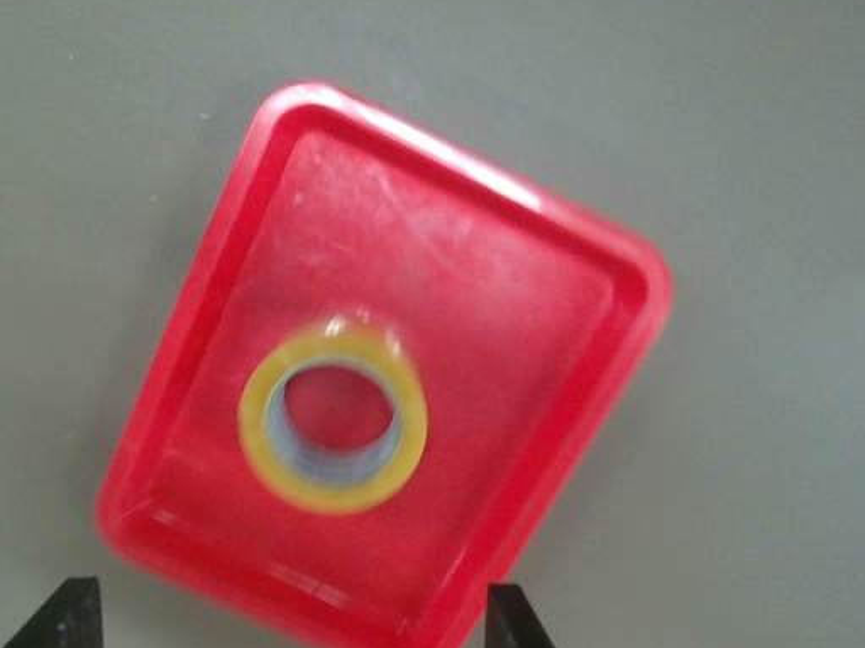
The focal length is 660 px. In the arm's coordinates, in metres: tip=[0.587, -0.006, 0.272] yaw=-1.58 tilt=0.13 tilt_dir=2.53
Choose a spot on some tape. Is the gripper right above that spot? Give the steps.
Tape: pixel (329, 483)
Going straight down, the gripper lands at: (351, 360)
Error right in the image ≈ -0.012 m
Error up in the image ≈ -0.067 m
Image right, in the arm's axes = (cos(yaw), sin(yaw)) = (cos(-1.58), sin(-1.58)) = (-0.009, -1.000)
Image up, in the arm's axes = (-sin(yaw), cos(yaw)) = (1.000, -0.009)
Move = error right × image right + error up × image up = -0.012 × (-0.009, -1.000) + (-0.067) × (1.000, -0.009) = (-0.067, 0.013) m
New position = tip + move = (0.587, -0.006) + (-0.067, 0.013) = (0.520, 0.007) m
Distance to move = √((-0.067)² + 0.013²) = 0.068 m
Lined up (within 0.02 m)? 0.068 ≥ 0.02, so no
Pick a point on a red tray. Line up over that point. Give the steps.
Red tray: pixel (520, 307)
Going straight down, the gripper lands at: (351, 360)
Error right in the image ≈ 0.106 m
Error up in the image ≈ 0.035 m
Image right, in the arm's axes = (cos(yaw), sin(yaw)) = (cos(-1.58), sin(-1.58)) = (-0.009, -1.000)
Image up, in the arm's axes = (-sin(yaw), cos(yaw)) = (1.000, -0.009)
Move = error right × image right + error up × image up = 0.106 × (-0.009, -1.000) + 0.035 × (1.000, -0.009) = (0.034, -0.106) m
New position = tip + move = (0.587, -0.006) + (0.034, -0.106) = (0.621, -0.112) m
Distance to move = √(0.034² + (-0.106)²) = 0.111 m
Already lined up (within 0.02 m)? 0.111 ≥ 0.02, so no
